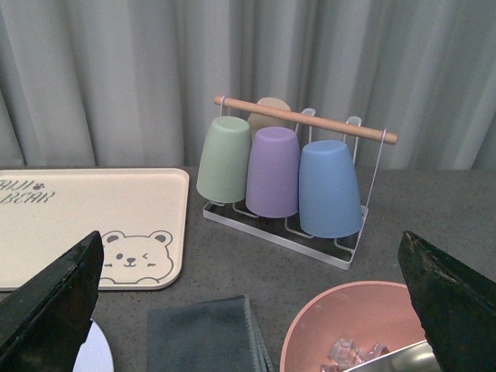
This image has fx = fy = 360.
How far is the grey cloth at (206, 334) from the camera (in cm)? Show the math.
True size: about 12.0 cm
Endpoints: (148, 334), (260, 334)
Size in the image = 260 - 148 = 112 px
Depth = focal length * true size / size in the image = 360 * 12.0 / 112 = 38.6 cm
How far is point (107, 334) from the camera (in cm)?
39.6
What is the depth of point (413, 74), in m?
0.620
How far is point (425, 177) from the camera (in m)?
0.668
